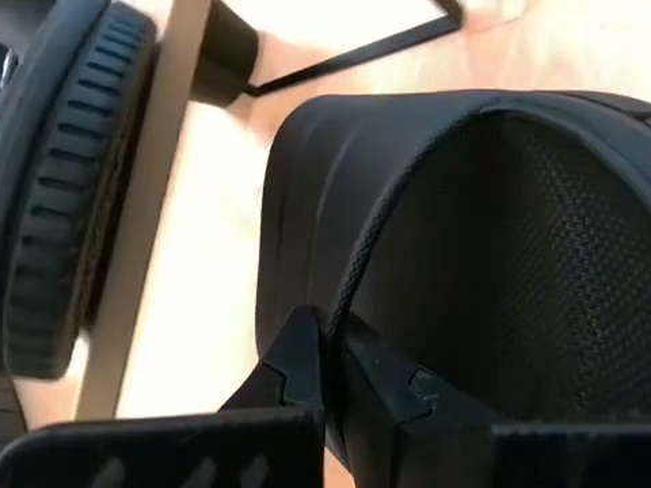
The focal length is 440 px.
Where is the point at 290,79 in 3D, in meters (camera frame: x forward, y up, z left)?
(0.349, 0.131, 0.028)

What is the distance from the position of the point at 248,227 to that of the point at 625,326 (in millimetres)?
277

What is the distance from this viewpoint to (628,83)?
172 millimetres

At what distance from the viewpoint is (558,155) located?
113 millimetres

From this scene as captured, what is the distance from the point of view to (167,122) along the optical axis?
145 mm

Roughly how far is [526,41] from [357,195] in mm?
153

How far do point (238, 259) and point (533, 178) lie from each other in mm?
264

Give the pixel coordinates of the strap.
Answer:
[391,204]

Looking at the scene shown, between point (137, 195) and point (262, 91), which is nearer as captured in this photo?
point (137, 195)

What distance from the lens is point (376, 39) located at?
0.282 metres

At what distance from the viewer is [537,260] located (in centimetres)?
11.7

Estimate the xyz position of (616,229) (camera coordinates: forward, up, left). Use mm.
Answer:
(104, 3, -65)

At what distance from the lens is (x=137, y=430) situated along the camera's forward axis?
3.3 centimetres

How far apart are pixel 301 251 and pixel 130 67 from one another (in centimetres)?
7.6

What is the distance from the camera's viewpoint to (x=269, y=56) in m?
0.384

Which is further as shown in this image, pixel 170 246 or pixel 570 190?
pixel 170 246

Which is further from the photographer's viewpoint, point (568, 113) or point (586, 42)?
point (586, 42)

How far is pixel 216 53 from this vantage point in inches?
14.53
